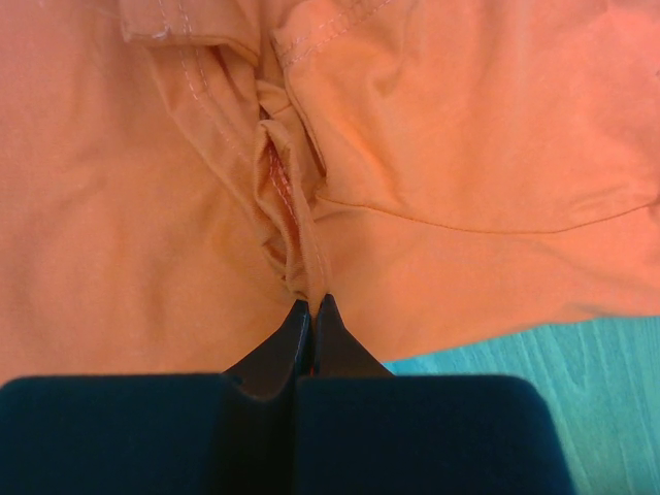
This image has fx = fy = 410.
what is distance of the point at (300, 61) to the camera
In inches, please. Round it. The depth is 7 in.
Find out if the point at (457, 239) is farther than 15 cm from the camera Yes.
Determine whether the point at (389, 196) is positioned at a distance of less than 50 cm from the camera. Yes.
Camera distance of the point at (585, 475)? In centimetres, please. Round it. The camera is 25 cm from the point at (585, 475).
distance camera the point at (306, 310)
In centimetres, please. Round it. That's 13 cm.
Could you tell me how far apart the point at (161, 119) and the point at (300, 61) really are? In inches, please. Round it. approx 3 in
